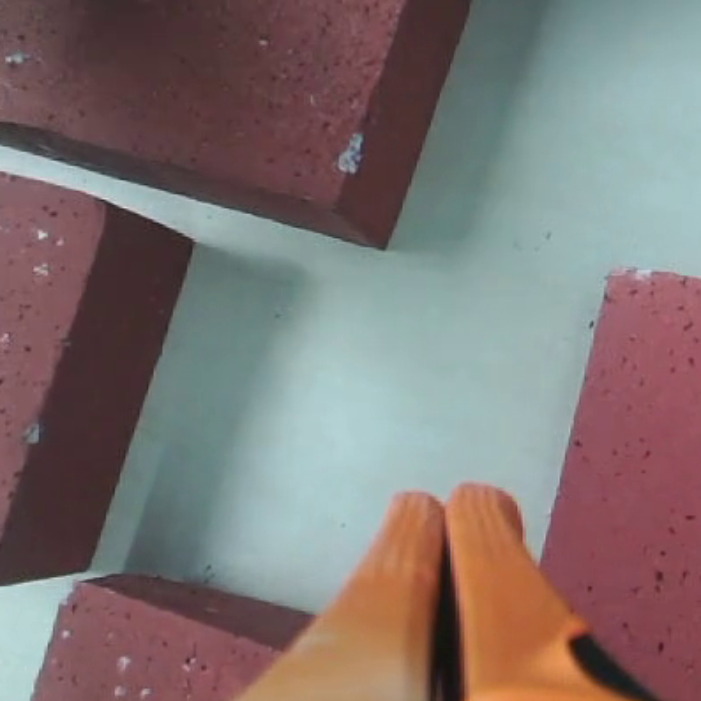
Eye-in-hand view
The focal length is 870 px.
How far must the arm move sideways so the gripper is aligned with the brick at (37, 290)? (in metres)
0.125 metres left, approximately.

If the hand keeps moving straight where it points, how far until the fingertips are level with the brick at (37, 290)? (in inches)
6.1 inches in the pointing direction.

